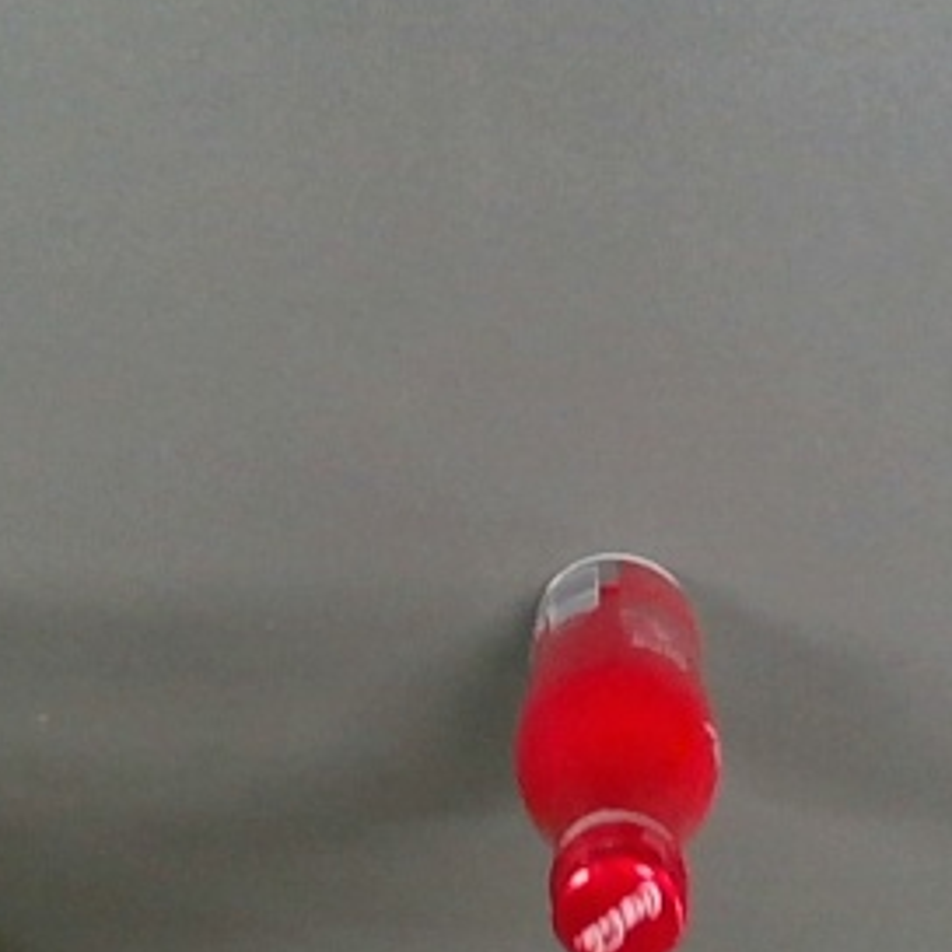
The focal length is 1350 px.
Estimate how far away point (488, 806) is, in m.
0.46
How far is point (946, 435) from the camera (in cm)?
42.3
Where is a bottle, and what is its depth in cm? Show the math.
Position in the image: (617, 754)
Opposite edges: (518, 780), (714, 745)
Span in the image = sqrt((714 - 518)^2 + (780 - 745)^2) = 199 px
Physical span ≈ 4.8 cm
Depth = focal length * physical span / span in the image = 1350 * 4.8 / 199 = 32.6 cm
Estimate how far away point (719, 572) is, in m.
0.44
